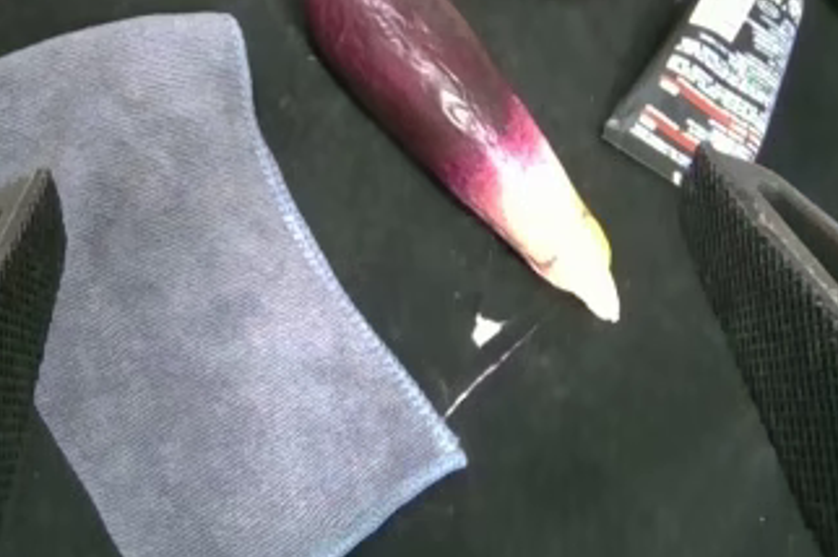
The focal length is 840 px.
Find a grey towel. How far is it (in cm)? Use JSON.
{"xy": [248, 428], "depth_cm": 23.4}
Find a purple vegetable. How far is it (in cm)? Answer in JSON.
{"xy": [399, 45], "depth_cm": 28.6}
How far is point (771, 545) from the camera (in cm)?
31.6
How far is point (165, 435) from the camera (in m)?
0.225
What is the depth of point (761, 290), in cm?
10.2
